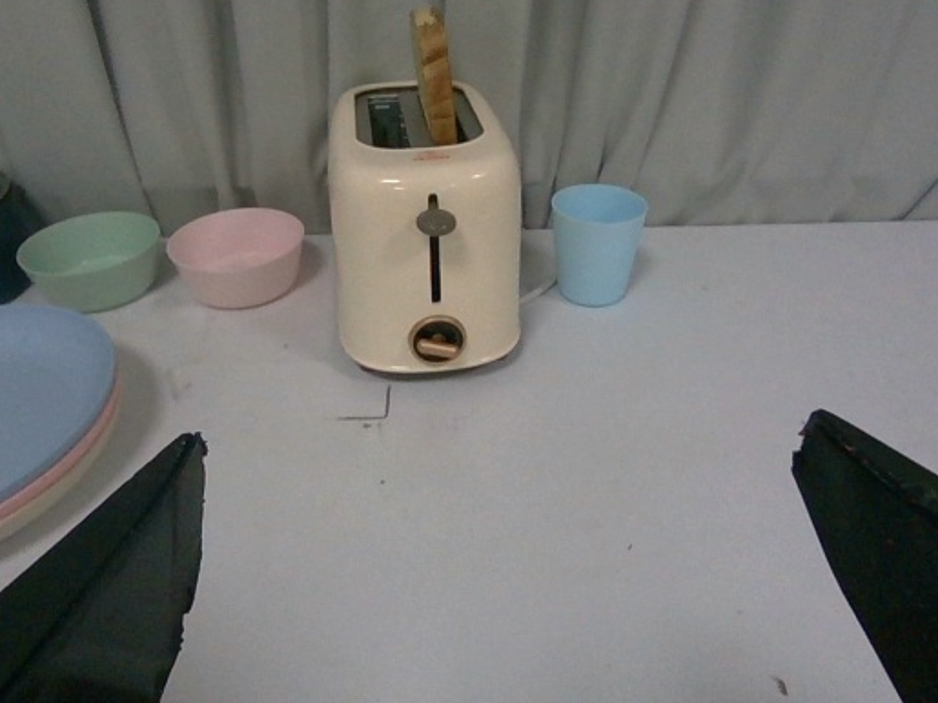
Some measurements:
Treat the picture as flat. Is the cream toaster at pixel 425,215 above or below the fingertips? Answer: The cream toaster at pixel 425,215 appears above the fingertips in the picture.
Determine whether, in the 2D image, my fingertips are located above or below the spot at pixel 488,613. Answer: The fingertips appear above the spot at pixel 488,613 in the 2D image.
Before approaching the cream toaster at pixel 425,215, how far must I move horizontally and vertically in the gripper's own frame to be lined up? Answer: Move 0.1 centimeters left and 12.0 centimeters down.
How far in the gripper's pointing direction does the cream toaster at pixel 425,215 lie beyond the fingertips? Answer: 32.4 centimeters or so.
